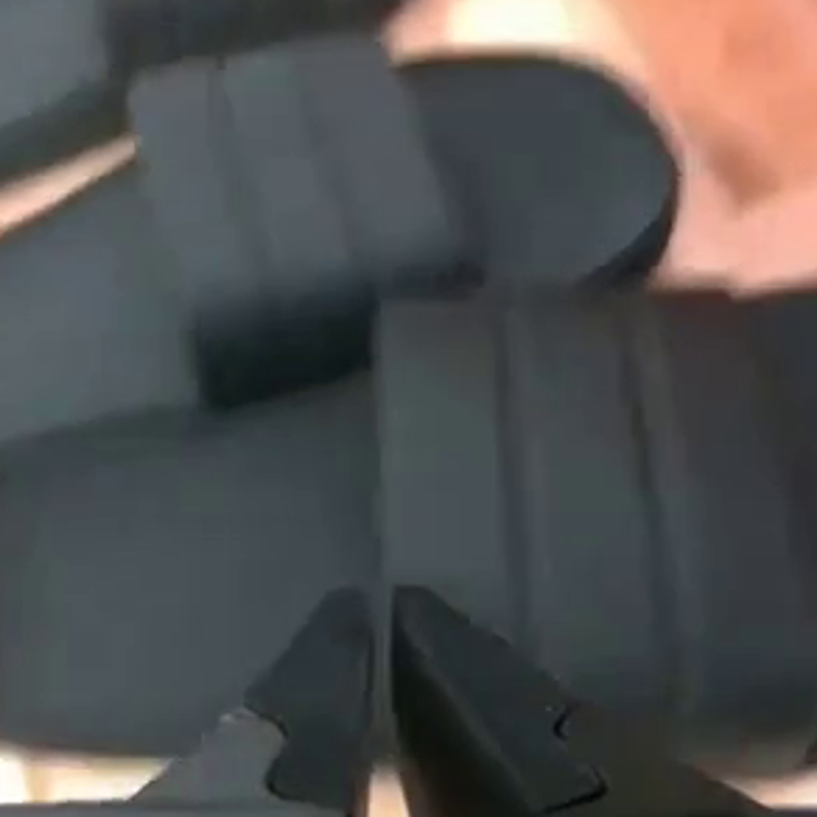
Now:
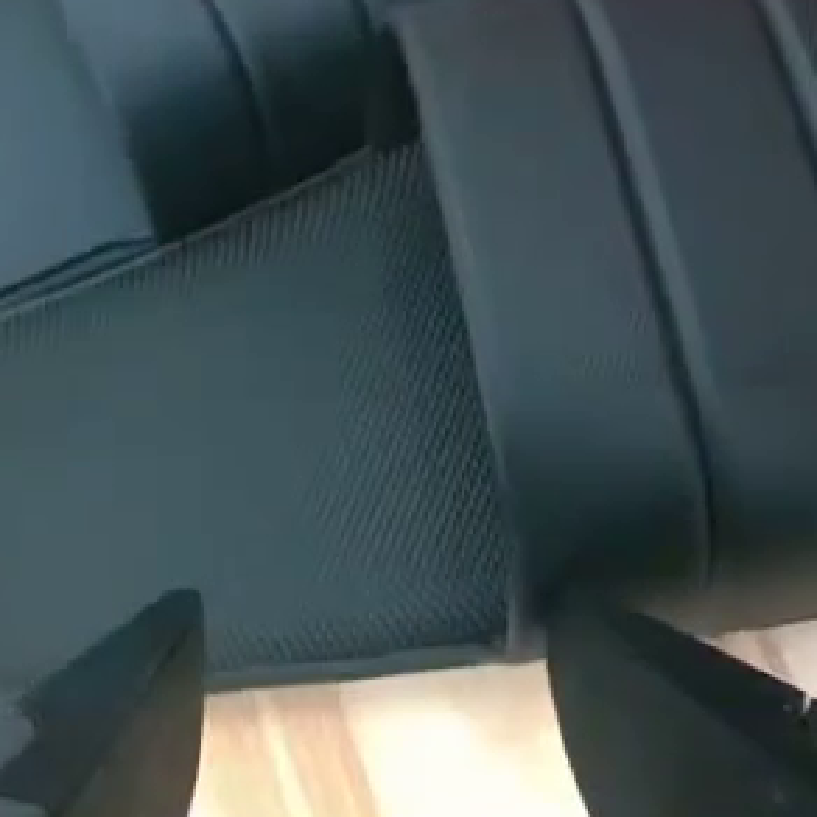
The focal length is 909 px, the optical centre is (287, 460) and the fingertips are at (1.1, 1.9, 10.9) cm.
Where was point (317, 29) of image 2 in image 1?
[336, 290]
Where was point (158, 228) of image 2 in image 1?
[203, 400]
